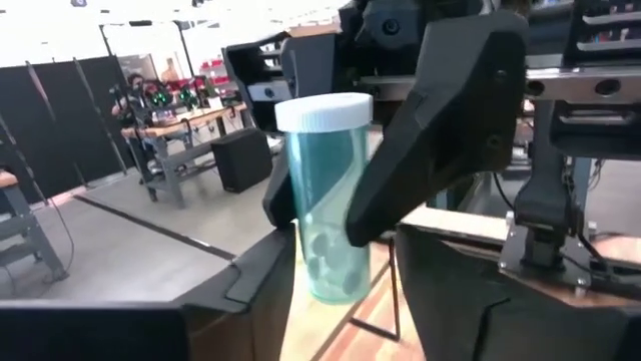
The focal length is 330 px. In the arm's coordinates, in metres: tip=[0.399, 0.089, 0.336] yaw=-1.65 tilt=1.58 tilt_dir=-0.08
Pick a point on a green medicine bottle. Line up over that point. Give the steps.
Green medicine bottle: pixel (330, 191)
Where the gripper would land: (352, 239)
Offset right in the picture ≈ -0.004 m
Offset up in the picture ≈ -0.002 m
Picture right, in the arm's axes = (cos(yaw), sin(yaw)) = (cos(-1.65), sin(-1.65)) = (-0.079, -0.997)
Picture up, in the arm's axes = (-sin(yaw), cos(yaw)) = (0.997, -0.079)
Move = offset right × picture right + offset up × picture up = -0.004 × (-0.079, -0.997) + (-0.002) × (0.997, -0.079) = (-0.002, 0.004) m
New position = tip + move = (0.399, 0.089) + (-0.002, 0.004) = (0.397, 0.093) m
Length of the move = √((-0.002)² + 0.004²) = 0.004 m
Lined up to begin with (within 0.02 m)? 0.004 < 0.02, so yes
